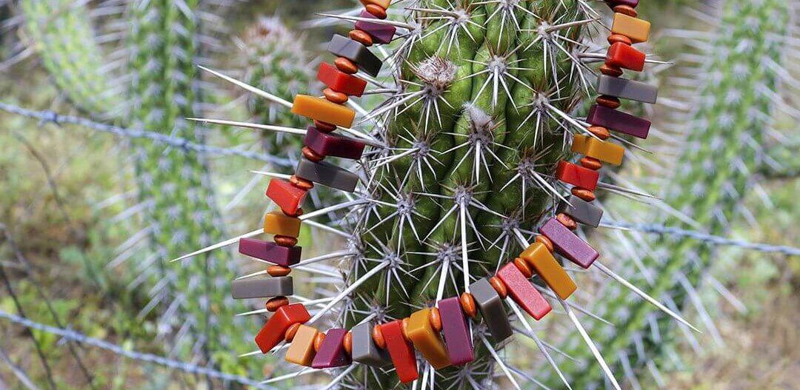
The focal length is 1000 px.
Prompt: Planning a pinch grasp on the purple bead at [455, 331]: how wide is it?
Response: 0.3 in.

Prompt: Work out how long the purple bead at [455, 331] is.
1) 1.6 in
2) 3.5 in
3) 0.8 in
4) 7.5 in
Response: 3

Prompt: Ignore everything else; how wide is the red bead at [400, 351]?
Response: 0.3 in.

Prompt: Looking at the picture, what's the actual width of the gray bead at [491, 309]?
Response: 0.3 in.

